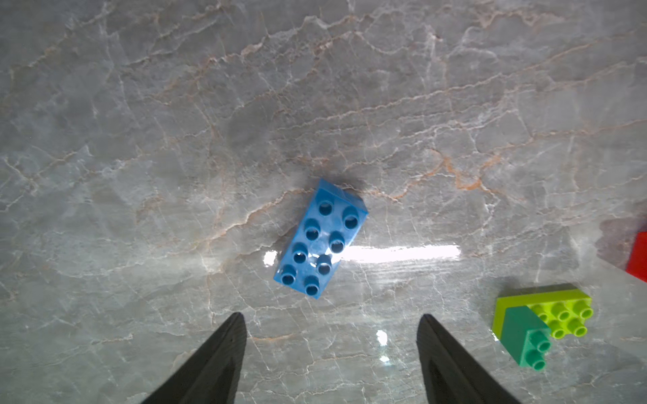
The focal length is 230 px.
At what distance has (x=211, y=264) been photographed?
0.507 feet

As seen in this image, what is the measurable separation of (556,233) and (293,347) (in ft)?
0.68

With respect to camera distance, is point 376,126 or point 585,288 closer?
point 376,126

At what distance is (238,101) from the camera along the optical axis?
0.402 feet

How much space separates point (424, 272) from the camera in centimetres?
16.1

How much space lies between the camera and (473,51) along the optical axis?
0.12 metres

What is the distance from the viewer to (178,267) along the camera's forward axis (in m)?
0.15

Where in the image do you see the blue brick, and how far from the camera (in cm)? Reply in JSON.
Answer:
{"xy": [320, 239], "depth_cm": 12.9}

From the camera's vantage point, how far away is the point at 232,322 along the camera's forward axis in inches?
3.38

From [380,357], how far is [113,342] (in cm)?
21.0

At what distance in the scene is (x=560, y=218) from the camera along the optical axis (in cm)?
15.1

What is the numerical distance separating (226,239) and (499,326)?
208 mm

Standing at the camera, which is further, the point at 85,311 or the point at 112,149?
the point at 85,311

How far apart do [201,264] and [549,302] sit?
0.814 ft

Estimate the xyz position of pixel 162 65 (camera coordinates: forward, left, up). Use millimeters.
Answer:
(116, 86, 65)

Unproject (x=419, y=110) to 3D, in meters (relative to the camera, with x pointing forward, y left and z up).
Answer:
(0.127, -0.051, 0.047)

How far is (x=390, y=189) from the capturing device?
0.462 feet
